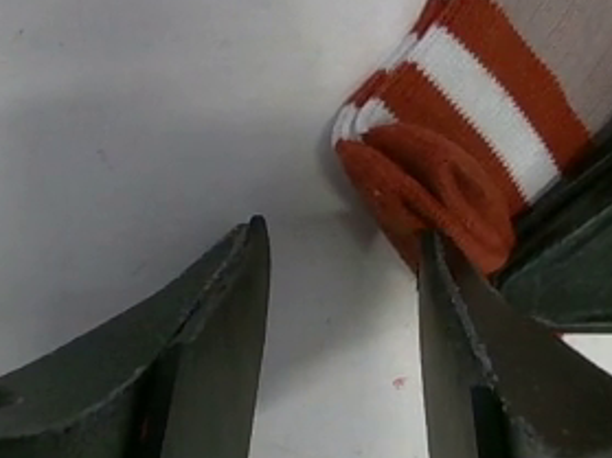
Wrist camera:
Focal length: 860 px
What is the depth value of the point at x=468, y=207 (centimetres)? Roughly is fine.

16

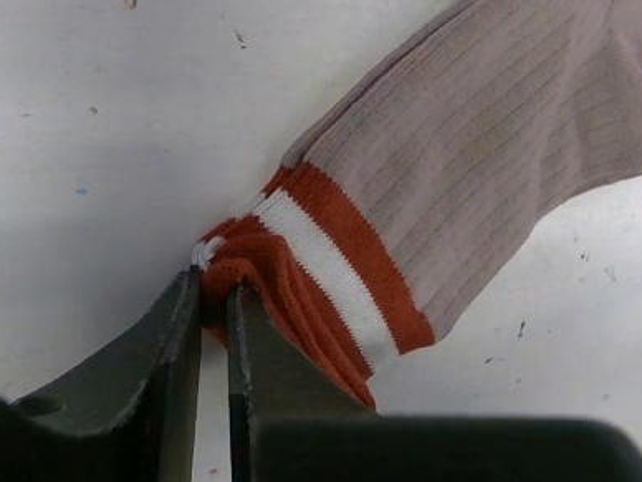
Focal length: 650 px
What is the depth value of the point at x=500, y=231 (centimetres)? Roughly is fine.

20

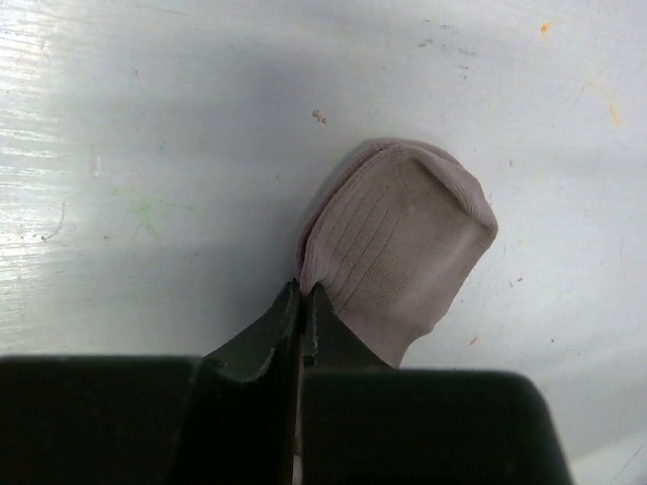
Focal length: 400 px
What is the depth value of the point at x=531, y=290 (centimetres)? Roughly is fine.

22

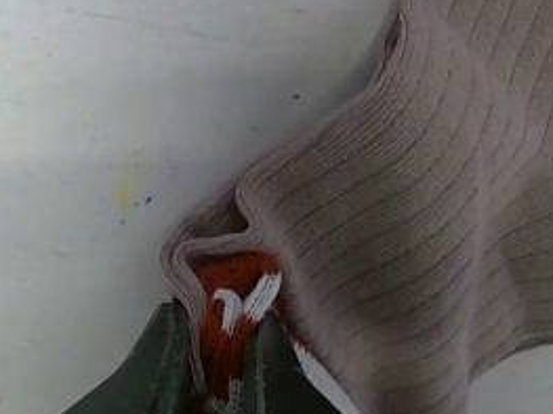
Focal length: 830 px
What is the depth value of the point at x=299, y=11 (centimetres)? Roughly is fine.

14

